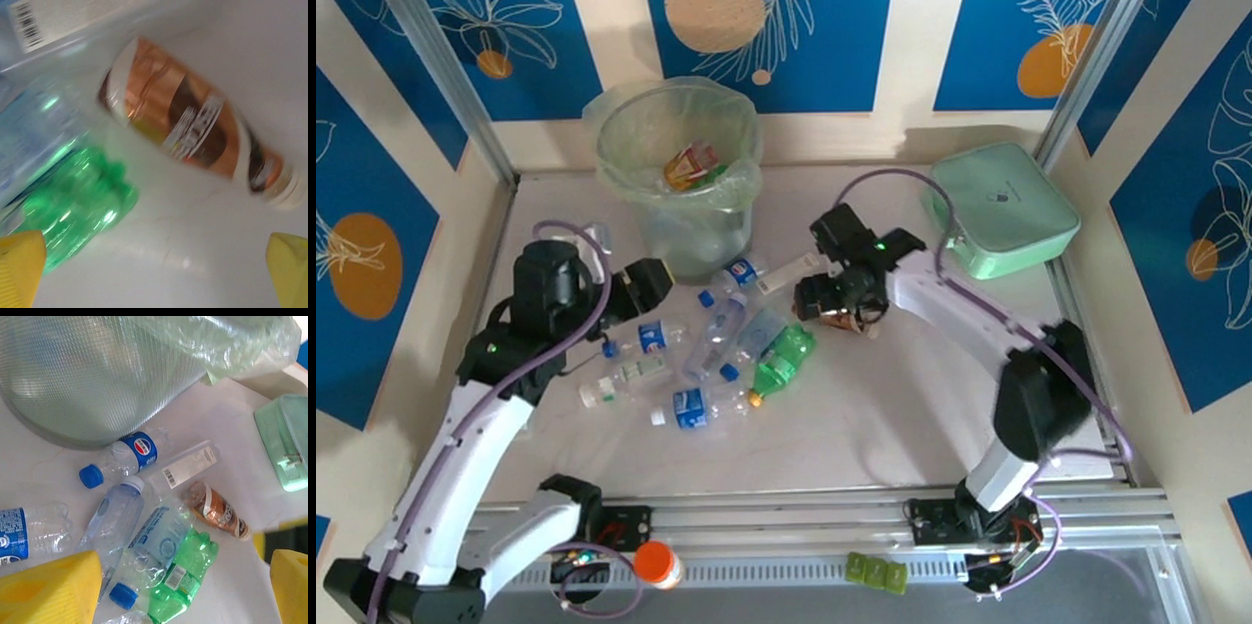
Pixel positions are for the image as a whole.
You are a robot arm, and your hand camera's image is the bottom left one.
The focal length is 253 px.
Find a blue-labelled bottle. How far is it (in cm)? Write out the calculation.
Position in the image: (14, 537)
Opposite edges: (18, 508), (26, 559)
Size in pixels = √((26 - 18)² + (559 - 508)²) = 52 px
True size ≈ 5.2 cm
Depth = focal length · true size / size in pixels = 253 · 5.2 / 52 = 25.3 cm
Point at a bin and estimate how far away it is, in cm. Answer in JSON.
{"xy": [91, 380], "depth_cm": 22.9}
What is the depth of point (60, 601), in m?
0.07
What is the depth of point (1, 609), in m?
0.06
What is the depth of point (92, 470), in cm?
33.6
